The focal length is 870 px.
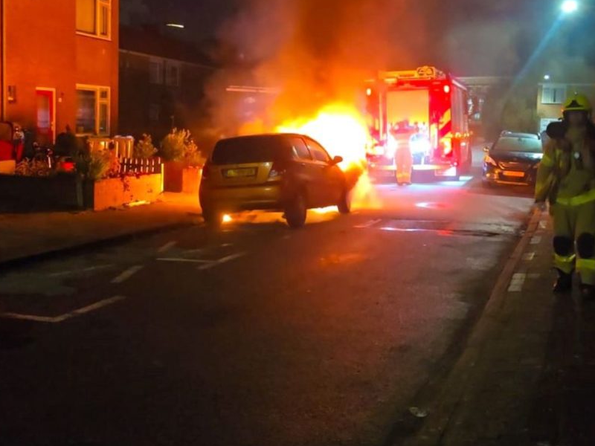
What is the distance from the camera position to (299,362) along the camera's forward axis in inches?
228

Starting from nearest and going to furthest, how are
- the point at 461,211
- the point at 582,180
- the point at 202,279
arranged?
the point at 582,180 < the point at 202,279 < the point at 461,211

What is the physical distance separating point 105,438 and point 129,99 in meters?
32.4

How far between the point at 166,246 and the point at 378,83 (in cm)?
1077

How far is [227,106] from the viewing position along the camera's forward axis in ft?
96.5

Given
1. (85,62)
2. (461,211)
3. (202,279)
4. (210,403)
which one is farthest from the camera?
(85,62)

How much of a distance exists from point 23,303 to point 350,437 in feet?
13.6

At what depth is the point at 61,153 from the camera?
1858 cm

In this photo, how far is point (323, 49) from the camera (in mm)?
23280

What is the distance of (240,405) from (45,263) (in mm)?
5405

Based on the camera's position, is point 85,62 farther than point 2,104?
Yes

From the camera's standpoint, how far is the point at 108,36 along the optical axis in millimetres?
25346

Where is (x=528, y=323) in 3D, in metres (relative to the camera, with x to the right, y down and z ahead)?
(1.75, 0.76, 6.54)

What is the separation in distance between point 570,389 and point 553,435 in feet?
2.50

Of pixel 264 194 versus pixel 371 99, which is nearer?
pixel 264 194

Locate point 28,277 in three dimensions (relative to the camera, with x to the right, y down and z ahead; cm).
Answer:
(-272, 55, 883)

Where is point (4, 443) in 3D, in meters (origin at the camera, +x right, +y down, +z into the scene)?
(-1.44, 1.08, 4.30)

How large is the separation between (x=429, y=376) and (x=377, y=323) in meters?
1.40

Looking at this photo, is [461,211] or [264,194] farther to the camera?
[461,211]

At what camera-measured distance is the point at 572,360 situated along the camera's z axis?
5.46 meters

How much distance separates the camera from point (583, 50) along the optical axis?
58352mm

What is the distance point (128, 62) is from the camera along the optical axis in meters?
35.0

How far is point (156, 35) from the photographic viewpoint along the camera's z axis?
42040 mm
